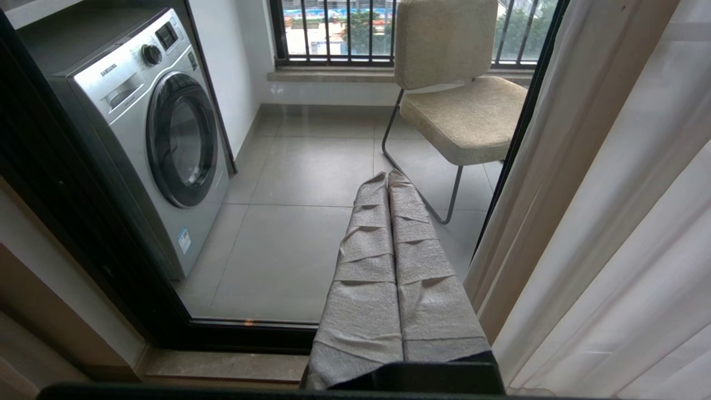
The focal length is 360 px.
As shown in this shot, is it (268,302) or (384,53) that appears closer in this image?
(268,302)

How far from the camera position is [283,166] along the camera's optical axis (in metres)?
1.55

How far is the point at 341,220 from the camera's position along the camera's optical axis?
1.34m

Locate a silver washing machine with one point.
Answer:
[155, 139]

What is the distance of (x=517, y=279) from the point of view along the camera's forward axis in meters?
0.44

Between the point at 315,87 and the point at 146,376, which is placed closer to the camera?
the point at 146,376

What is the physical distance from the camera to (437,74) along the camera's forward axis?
1.36 meters

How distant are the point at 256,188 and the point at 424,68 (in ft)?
2.65

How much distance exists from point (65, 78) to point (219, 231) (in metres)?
0.74

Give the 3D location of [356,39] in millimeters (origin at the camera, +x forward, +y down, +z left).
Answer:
(1619, -730, 14)

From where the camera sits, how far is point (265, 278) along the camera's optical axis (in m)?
1.18

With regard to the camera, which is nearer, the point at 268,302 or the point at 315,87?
the point at 268,302

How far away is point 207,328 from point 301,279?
309mm

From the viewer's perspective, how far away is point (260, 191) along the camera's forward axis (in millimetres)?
1448

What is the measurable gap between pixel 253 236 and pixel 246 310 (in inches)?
11.18

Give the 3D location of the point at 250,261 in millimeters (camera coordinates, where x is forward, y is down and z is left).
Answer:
(1223, 210, 372)

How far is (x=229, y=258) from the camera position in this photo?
1239mm

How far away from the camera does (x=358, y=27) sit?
1583 mm
